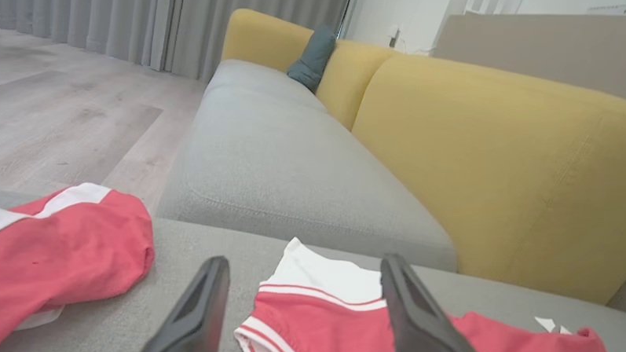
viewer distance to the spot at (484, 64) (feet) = 4.9
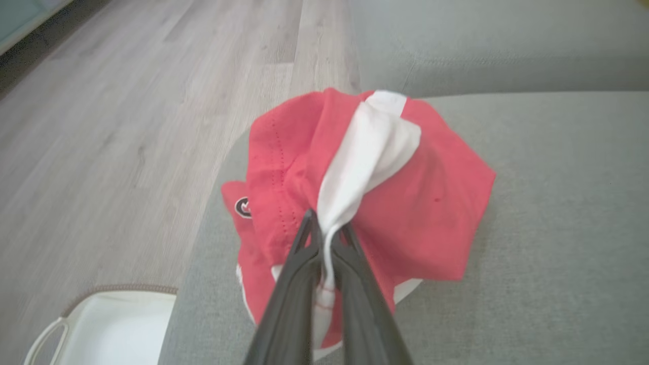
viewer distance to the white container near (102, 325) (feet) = 1.4
